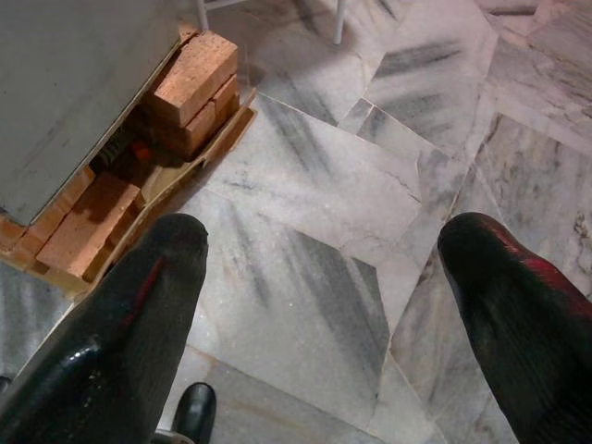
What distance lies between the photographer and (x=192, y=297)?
9.1cm

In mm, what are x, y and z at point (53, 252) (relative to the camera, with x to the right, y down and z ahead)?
(-429, 58, 640)

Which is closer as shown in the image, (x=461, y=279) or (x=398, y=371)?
(x=461, y=279)

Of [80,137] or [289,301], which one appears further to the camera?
[289,301]

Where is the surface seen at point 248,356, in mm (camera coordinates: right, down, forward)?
(-94, 258, 692)

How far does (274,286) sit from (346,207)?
0.247 meters

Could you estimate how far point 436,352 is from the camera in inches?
29.90

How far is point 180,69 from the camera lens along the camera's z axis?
695 mm

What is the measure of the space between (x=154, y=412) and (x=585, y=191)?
121.2 centimetres

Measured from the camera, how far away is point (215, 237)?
77.2cm

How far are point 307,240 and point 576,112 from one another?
0.926 m

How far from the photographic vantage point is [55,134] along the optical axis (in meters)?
0.483

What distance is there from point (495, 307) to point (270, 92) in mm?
933

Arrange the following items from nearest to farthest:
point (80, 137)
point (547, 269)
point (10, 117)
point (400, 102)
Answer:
point (547, 269) < point (10, 117) < point (80, 137) < point (400, 102)

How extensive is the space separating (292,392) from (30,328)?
1.584 ft

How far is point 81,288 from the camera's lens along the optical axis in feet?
2.178

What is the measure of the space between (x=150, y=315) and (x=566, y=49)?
1550 mm

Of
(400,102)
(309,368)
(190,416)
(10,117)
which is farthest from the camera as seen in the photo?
(400,102)

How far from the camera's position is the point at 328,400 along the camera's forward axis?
68.8cm

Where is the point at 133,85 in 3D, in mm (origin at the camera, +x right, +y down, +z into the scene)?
(-270, -218, 601)

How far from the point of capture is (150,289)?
67mm

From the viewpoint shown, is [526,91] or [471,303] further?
[526,91]

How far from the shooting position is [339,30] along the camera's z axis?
3.286 feet
